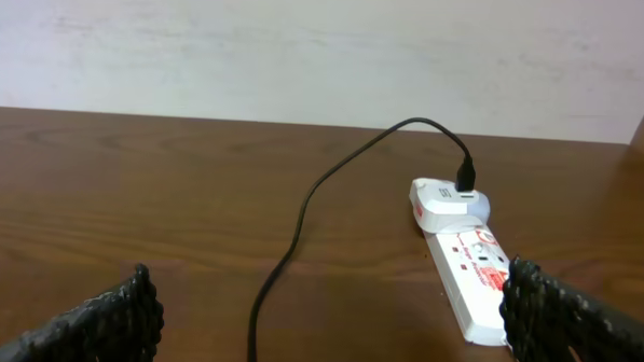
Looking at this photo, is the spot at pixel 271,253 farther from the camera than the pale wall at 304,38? No
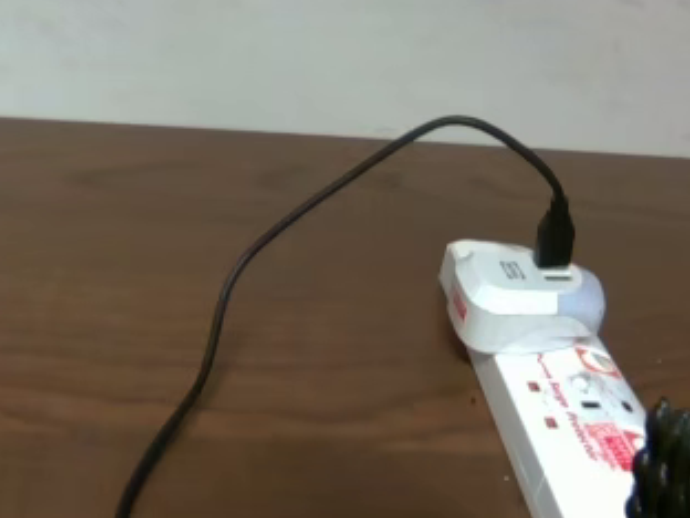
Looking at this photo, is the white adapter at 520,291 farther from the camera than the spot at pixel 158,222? No
